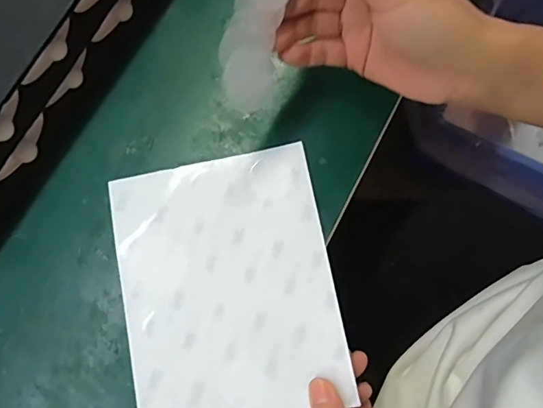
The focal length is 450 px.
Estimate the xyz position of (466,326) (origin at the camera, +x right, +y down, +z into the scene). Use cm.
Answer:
(16.3, 10.2, 36.9)

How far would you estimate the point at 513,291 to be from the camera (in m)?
0.360

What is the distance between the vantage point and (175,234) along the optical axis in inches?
11.93

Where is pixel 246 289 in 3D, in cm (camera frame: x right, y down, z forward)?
(-1.7, 5.6, 29.3)

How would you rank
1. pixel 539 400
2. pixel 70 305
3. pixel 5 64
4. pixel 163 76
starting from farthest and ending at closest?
pixel 163 76 > pixel 70 305 > pixel 5 64 > pixel 539 400

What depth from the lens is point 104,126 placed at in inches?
12.80

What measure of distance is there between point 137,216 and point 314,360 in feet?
0.494

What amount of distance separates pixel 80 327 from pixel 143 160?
0.392ft

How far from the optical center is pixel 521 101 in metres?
0.271

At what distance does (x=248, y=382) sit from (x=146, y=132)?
0.185 m

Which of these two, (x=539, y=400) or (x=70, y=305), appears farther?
(x=70, y=305)

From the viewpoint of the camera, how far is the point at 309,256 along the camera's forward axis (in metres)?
0.296

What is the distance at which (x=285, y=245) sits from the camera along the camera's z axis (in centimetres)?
29.9

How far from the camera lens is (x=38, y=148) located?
1.019 feet

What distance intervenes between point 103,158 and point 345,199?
17.2 centimetres

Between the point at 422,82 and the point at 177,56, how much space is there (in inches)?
7.00

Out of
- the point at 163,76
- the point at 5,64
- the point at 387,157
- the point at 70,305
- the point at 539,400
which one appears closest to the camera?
the point at 539,400

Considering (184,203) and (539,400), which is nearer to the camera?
(539,400)

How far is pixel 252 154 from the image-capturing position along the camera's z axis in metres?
0.312

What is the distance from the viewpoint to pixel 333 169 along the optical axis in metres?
0.312

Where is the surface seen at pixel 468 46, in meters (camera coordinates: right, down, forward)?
(0.106, -0.084, 0.244)

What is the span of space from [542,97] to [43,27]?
0.297m
